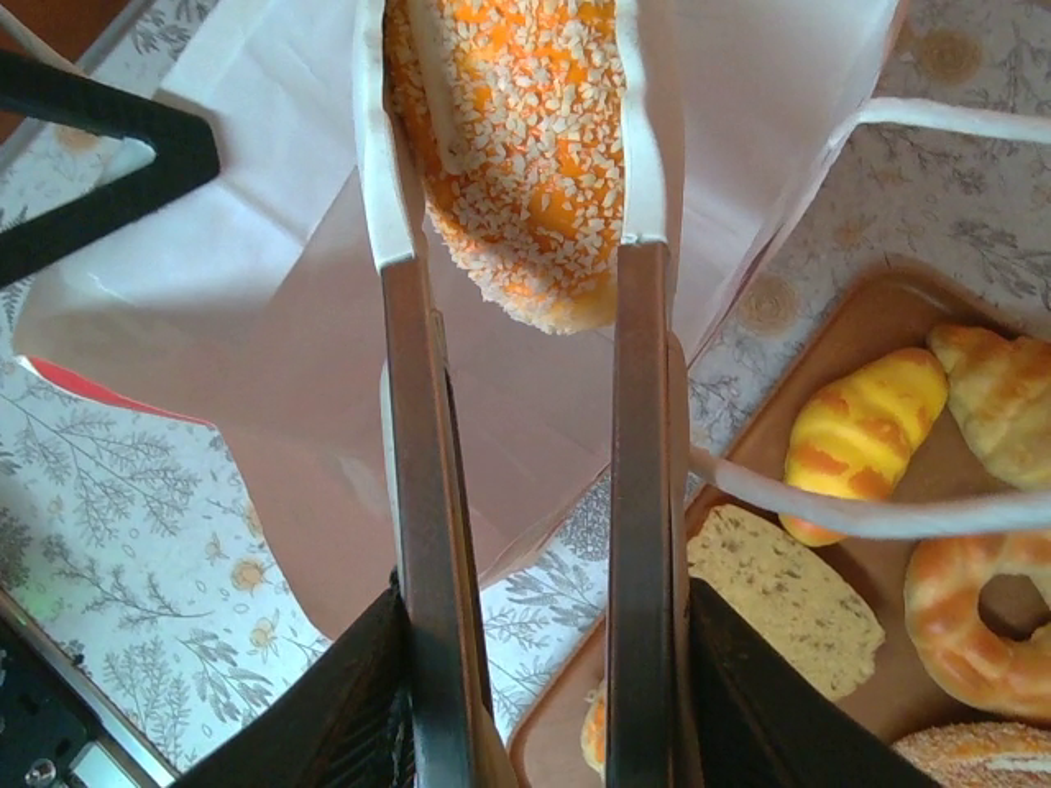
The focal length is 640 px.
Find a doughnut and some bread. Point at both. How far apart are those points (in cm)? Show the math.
Doughnut: at (997, 673), depth ~ 31.2 cm
Bread: at (997, 376), depth ~ 32.7 cm
Gap across the image ~ 14.8 cm
Depth gap = 32.7 - 31.2 = 1.5 cm
Total distance = sqrt(gap across the image**2 + depth gap**2) = sqrt(14.8**2 + 1.5**2) = 14.9 cm
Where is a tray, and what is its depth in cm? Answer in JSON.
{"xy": [892, 307], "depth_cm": 37.4}
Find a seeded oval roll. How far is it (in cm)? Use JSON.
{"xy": [527, 197], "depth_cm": 11.9}
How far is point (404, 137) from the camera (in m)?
0.114
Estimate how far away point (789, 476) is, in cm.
34.4
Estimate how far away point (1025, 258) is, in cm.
37.5
